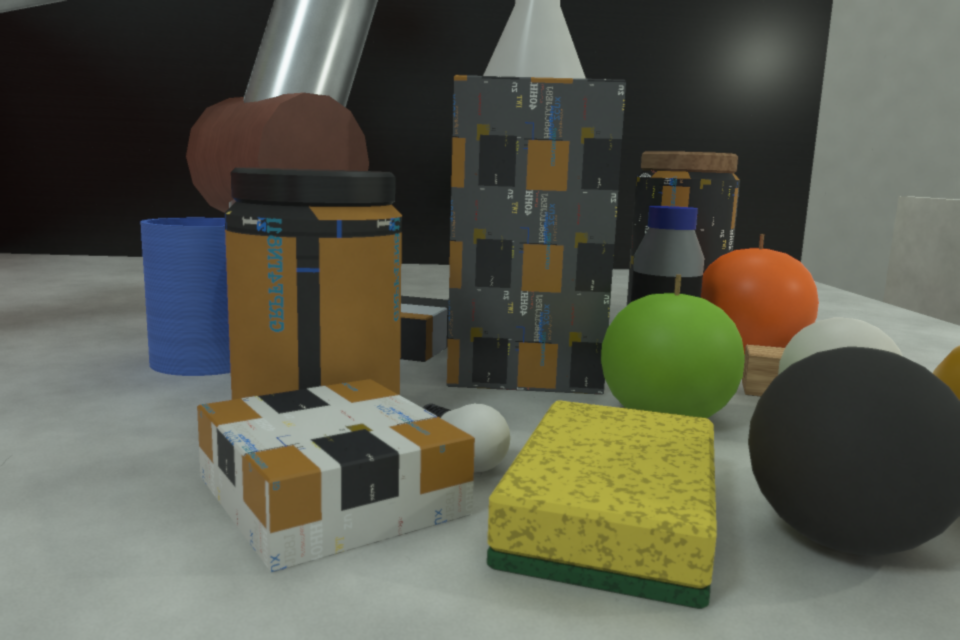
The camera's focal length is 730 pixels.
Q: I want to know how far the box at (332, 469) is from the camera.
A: 22.7cm
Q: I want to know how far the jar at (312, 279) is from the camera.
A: 30.9cm
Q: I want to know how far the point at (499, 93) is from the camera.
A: 38.1cm
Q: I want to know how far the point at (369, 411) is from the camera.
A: 27.8cm
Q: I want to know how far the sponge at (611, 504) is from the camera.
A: 22.0cm
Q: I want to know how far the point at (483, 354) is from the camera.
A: 41.0cm
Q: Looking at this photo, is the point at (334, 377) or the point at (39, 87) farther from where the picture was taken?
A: the point at (39, 87)
